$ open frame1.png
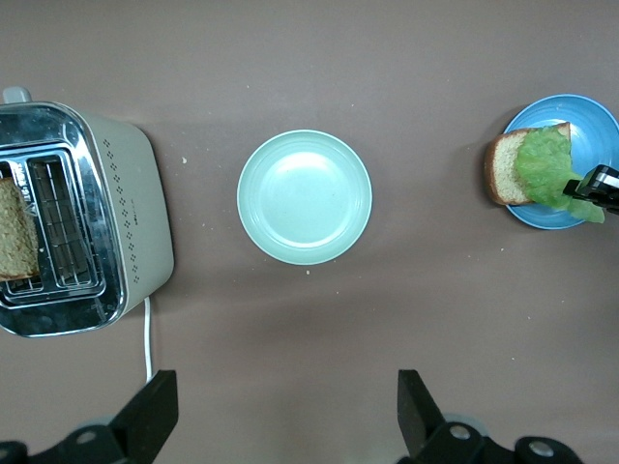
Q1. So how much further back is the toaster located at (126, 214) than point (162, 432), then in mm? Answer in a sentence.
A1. It's 293 millimeters farther away.

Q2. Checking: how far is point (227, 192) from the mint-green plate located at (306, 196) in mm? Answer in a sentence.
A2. I'd say 120 millimeters.

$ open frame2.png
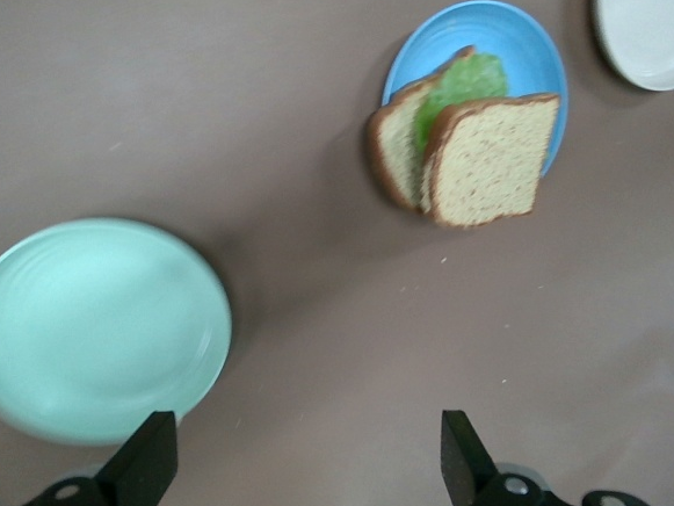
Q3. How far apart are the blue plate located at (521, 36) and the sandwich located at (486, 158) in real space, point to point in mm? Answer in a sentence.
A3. They're about 149 millimeters apart.

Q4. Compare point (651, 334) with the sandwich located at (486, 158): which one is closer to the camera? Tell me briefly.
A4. Looks like the sandwich located at (486, 158).

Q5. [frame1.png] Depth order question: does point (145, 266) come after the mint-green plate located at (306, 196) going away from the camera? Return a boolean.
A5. false

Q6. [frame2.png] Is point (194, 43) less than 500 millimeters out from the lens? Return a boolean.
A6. true

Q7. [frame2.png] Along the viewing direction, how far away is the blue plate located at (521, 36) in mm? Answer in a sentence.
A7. It's roughly 431 millimeters from the lens.

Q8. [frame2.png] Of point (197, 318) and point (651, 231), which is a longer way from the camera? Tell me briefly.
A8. Point (651, 231), I'd say.

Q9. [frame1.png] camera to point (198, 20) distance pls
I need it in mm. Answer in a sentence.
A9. Point (198, 20) sits about 530 millimeters away.

